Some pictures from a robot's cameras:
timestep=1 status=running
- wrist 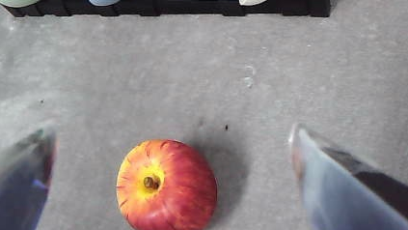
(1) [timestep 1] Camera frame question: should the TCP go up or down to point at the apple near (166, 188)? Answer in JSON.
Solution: {"estimate": "down"}
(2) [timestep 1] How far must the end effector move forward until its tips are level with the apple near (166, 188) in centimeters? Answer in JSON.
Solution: {"estimate_cm": 12.6}
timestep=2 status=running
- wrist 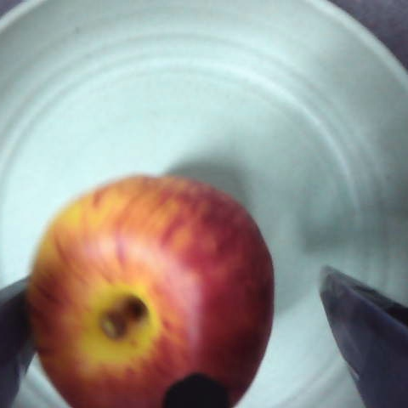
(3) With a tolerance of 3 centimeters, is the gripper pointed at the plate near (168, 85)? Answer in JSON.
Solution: {"estimate": false}
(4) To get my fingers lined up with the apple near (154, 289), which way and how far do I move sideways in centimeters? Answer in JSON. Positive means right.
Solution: {"right_cm": -0.8}
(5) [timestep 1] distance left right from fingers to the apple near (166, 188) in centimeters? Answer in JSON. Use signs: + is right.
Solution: {"right_cm": -0.6}
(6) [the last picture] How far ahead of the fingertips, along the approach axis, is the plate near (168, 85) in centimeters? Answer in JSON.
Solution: {"estimate_cm": 3.9}
